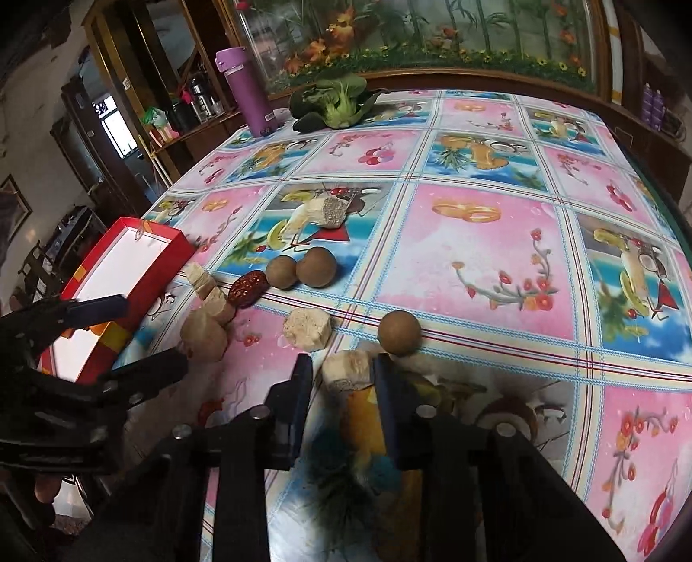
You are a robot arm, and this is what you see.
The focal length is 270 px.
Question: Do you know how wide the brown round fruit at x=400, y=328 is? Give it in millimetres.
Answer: 20 millimetres.

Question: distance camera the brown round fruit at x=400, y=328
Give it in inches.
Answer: 4.5 inches.

